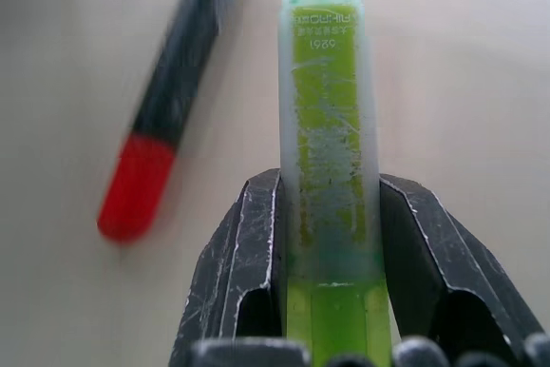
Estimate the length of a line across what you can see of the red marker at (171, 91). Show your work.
True size ≈ 1.6 cm
Edge pixels: (149, 83), (192, 99)
Apparent size = √((192 − 149)² + (99 − 83)²) = 46 px
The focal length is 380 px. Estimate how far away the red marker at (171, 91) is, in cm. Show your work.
Distance from the camera = focal length × true size / apparent size = 380 × 1.6 / 46 = 13.2 cm
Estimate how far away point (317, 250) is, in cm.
8.2
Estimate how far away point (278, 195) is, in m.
0.081
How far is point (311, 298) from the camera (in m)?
0.081
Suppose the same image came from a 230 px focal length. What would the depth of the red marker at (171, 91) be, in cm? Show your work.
Distance from the camera = focal length × true size / apparent size = 230 × 1.6 / 46 = 8.0 cm
